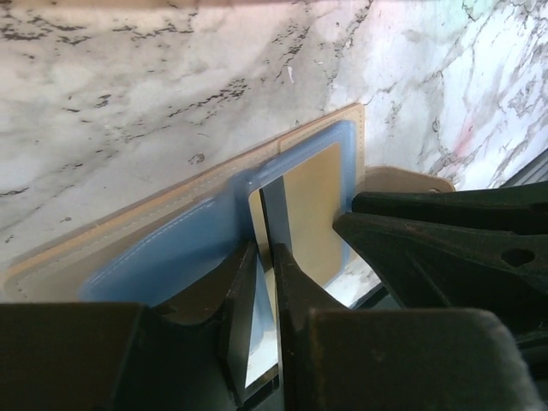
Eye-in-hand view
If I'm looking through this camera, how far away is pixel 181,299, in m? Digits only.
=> 0.083
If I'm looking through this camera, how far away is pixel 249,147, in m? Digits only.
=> 0.133
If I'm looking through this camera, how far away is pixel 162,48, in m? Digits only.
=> 0.097
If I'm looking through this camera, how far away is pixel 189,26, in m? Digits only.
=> 0.100
